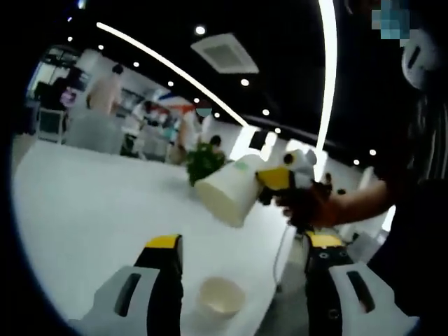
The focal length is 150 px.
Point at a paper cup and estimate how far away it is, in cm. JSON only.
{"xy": [229, 192], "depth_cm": 14.5}
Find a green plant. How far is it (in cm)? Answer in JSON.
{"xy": [204, 161], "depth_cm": 74.2}
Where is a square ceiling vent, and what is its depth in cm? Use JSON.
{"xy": [221, 50], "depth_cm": 167.8}
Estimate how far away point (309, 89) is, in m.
2.382
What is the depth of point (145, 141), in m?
2.153
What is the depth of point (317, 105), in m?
2.791
